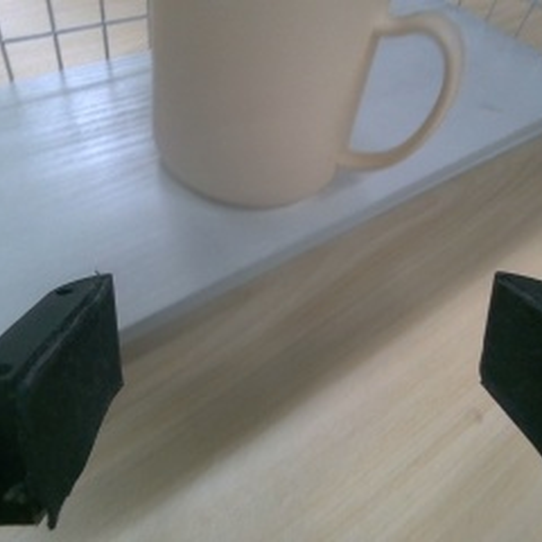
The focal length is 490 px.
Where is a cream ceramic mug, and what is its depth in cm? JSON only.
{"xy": [260, 62], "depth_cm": 15.0}
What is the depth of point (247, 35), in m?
0.143
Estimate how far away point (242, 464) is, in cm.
15.4
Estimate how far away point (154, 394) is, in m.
0.165
